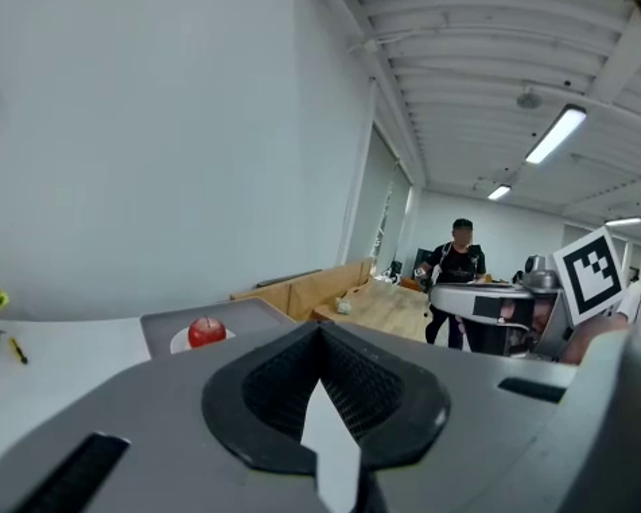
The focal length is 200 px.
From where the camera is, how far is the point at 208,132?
22.14 inches

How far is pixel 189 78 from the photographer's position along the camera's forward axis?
1.397 ft

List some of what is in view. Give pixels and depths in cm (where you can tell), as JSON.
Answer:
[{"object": "person", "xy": [457, 265]}, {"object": "apple", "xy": [208, 331], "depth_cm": 37.9}]

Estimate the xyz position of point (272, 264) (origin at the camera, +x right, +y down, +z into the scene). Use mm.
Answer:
(-255, 46, 1072)

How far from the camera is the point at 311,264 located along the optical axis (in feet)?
4.643

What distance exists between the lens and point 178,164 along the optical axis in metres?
0.526

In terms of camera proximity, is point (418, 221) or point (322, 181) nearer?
point (322, 181)

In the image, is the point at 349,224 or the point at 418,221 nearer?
the point at 349,224

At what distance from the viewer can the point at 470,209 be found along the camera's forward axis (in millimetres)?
4203

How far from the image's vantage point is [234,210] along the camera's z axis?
2.536 feet

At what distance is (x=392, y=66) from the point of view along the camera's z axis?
1348mm

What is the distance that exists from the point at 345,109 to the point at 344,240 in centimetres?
102.8

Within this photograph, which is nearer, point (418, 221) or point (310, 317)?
point (310, 317)

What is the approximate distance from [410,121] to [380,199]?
46.91 inches

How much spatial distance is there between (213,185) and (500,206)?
567.3cm

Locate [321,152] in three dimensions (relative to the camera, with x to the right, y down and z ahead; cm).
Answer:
(0.8, -62.8, 112.9)

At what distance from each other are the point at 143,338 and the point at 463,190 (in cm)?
555.1

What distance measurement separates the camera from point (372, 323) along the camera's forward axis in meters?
1.416
